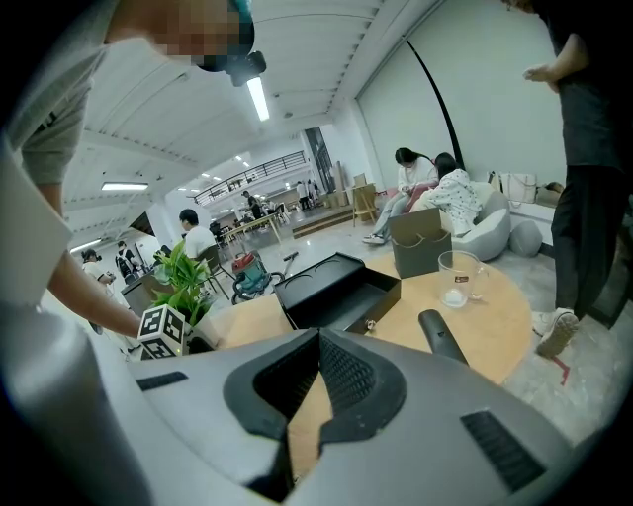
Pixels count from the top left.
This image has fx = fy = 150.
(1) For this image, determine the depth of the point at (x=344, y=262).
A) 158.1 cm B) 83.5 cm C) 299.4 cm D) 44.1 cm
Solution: D
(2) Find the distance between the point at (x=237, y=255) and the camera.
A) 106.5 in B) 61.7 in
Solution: B
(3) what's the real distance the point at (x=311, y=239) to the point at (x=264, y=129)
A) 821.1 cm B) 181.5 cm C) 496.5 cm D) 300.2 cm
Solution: D
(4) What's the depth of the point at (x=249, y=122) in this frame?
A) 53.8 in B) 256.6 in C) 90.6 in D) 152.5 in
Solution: C
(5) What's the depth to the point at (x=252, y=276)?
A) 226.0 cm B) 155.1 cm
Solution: B
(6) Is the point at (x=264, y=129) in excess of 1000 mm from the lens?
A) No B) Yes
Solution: B
